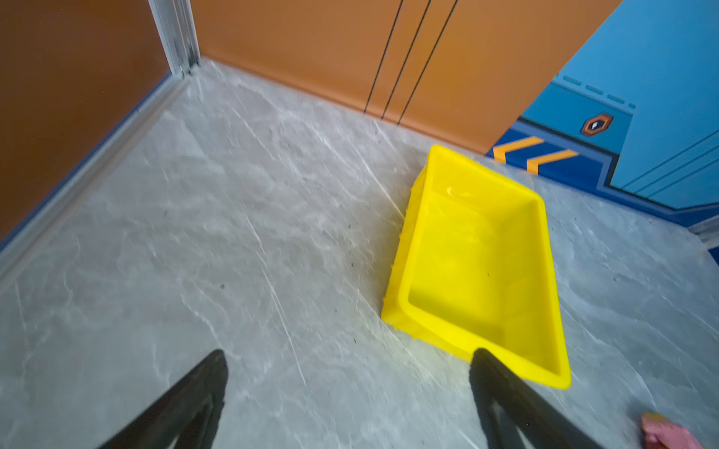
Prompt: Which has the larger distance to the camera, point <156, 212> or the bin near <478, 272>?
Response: Farther: the bin near <478, 272>

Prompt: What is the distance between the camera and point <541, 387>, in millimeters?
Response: It's about 304 mm away.

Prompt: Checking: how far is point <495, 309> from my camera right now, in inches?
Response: 13.2 in, roughly.

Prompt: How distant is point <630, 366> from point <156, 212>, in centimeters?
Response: About 64.8 cm apart.

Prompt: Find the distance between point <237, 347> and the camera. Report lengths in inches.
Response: Somewhere near 9.6 in.

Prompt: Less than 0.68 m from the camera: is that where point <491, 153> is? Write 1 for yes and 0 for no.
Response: 1

